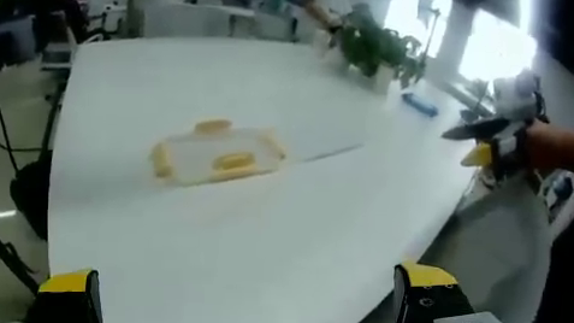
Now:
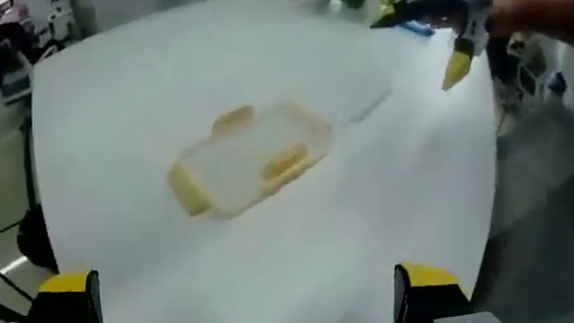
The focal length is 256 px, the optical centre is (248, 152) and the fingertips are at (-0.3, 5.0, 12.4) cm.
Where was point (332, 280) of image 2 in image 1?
[239, 253]
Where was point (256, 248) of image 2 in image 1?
[190, 210]
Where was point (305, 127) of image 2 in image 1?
[266, 148]
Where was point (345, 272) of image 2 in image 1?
[252, 252]
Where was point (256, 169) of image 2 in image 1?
[210, 159]
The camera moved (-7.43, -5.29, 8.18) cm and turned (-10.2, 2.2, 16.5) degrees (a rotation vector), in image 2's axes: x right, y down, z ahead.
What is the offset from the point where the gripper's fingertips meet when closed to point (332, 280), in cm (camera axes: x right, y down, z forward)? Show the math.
Match in image 1: (239, 253)
Lens distortion: too large to triangulate
Depth by eye ≈ 19.6 cm
Right of the camera ≈ 7.4 cm
Down from the camera ≈ 11.2 cm
Offset = (right, down, depth) − fingertips = (7.4, 11.2, 19.6) − (-0.3, 5.0, 12.4) = (7.7, 6.2, 7.2) cm
Between the fingers? no
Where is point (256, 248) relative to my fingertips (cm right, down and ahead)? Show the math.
Match in image 1: (190, 210)
Lens distortion: small
With the camera's turn undone = (190, 210) rotated by (10.2, -2.2, -16.5) degrees = (194, 179)
Shift in y = 179 − 248 = -69 px
Pixels from centre = 179 − 152 = 27 px
Depth = (focal length × move down − pixels from centre × move ahead) / shift = (256 × (-5.29) − 27 × 8.18) / (-69) = (-1354.24 − 220.86) / (-69) = -1575.1 / (-69) = 22.8 cm
Right of the camera ≈ 0.8 cm
Down from the camera ≈ 9.0 cm
Offset = (right, down, depth) − fingertips = (0.8, 9.0, 22.8) − (-0.3, 5.0, 12.4) = (1.1, 4.0, 10.4) cm
Between the fingers? no
